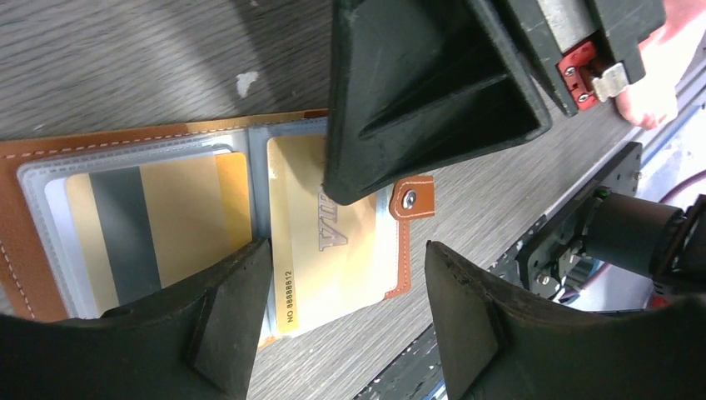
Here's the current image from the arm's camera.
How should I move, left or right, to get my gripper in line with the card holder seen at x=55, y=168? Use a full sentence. To grasp the card holder seen at x=55, y=168, the jaws have to slide left.
